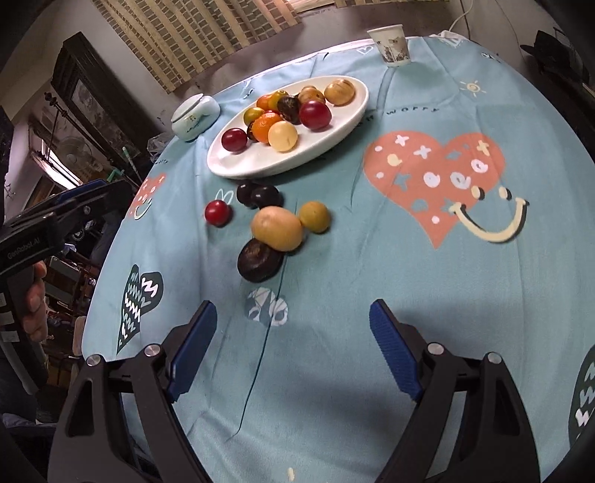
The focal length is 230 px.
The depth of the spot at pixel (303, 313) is 174 millimetres.
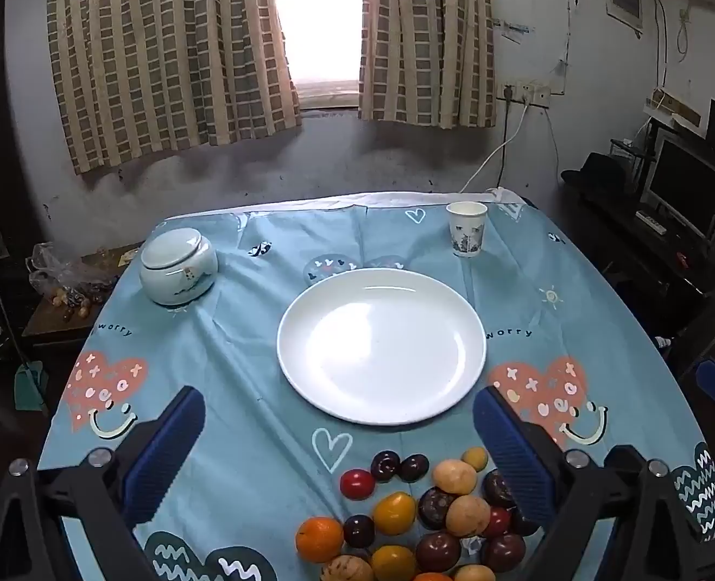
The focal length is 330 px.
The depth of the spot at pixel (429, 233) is 609 millimetres.
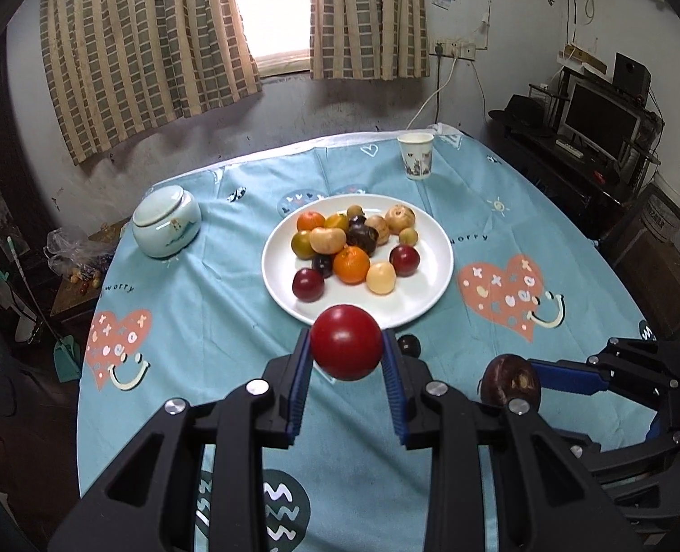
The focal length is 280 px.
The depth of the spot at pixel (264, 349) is 302 millimetres.
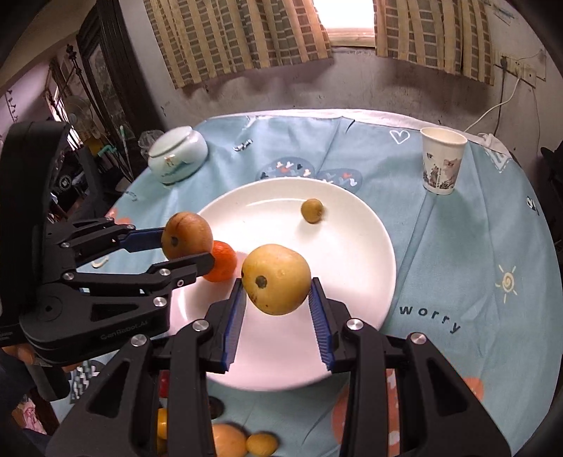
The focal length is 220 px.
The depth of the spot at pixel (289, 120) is 459 millimetres.
